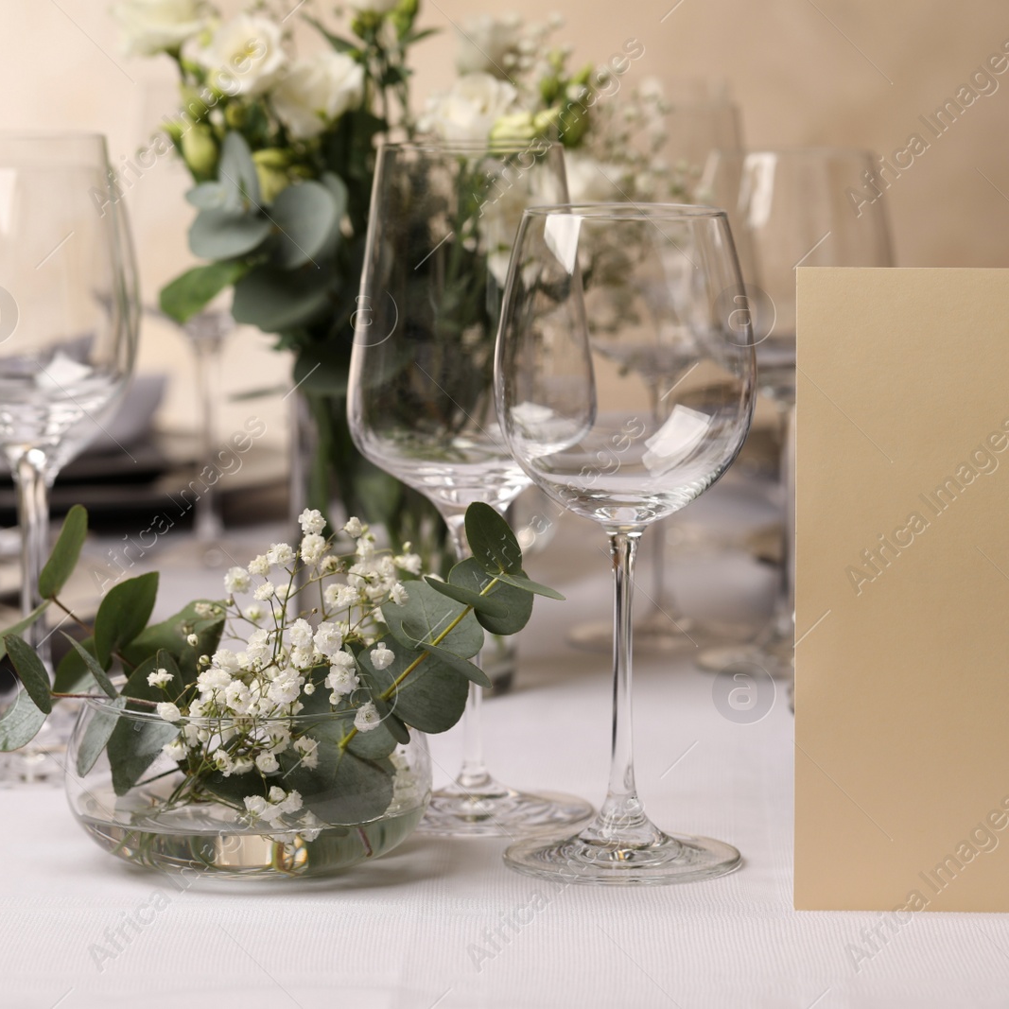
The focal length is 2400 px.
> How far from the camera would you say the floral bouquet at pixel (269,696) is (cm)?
71.4 cm
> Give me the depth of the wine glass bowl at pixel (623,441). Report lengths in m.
0.723 m
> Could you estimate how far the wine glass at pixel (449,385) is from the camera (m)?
0.827 m
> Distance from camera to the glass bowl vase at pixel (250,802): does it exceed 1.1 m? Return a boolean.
false
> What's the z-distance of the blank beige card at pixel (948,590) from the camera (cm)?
72.4 cm
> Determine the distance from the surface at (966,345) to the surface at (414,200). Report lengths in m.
0.200 m
